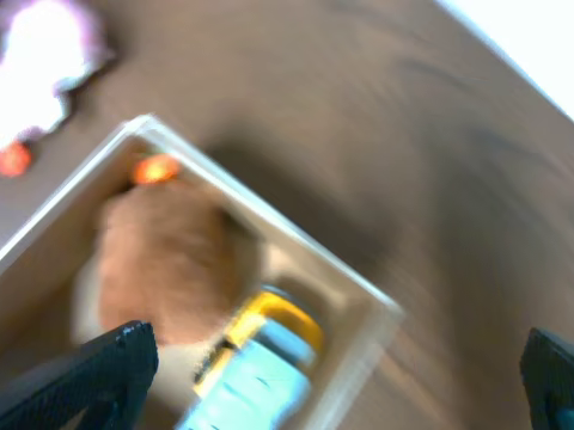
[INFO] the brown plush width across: 7.9 cm
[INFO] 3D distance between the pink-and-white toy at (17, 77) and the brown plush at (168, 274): 18.8 cm
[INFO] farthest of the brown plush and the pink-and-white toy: the pink-and-white toy
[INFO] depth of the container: 23.8 cm
